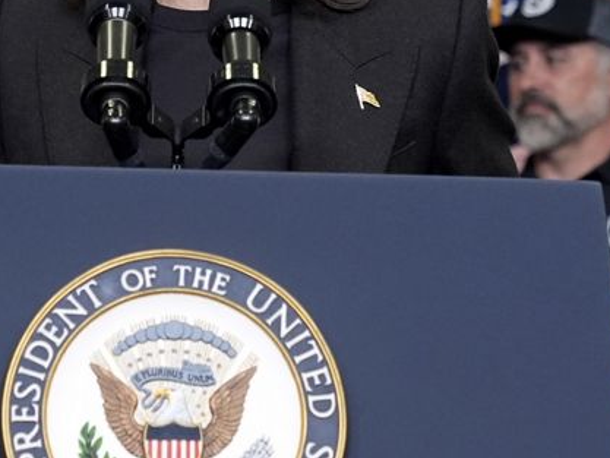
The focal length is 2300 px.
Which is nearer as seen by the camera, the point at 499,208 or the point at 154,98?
the point at 499,208

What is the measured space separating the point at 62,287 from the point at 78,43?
0.60m

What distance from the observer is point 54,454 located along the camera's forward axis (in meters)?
1.52

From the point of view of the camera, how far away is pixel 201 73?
214cm

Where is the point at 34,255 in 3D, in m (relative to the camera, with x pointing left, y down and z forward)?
(0.18, 0.02, 1.57)

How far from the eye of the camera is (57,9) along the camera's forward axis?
215cm

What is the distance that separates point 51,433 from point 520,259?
1.17ft

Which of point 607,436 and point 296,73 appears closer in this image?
point 607,436

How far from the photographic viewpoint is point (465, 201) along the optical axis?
1.64m

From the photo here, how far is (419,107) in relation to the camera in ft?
6.97

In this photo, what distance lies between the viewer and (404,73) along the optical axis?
212 centimetres

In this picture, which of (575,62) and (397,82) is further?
(575,62)

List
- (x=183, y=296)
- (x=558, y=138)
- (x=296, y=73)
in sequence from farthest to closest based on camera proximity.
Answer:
(x=558, y=138)
(x=296, y=73)
(x=183, y=296)

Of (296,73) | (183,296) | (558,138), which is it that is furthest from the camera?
(558,138)

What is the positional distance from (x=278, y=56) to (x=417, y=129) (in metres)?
0.15

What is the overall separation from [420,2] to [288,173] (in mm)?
593

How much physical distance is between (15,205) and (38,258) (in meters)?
0.04

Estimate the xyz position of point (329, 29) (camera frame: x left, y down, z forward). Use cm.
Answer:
(-2, -18, 213)

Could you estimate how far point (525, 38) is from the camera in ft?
16.0

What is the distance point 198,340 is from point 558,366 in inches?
10.0

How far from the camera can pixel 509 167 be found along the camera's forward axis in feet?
7.10

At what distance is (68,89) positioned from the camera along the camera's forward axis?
6.87ft

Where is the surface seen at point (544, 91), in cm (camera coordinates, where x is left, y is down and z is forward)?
(-49, -29, 484)
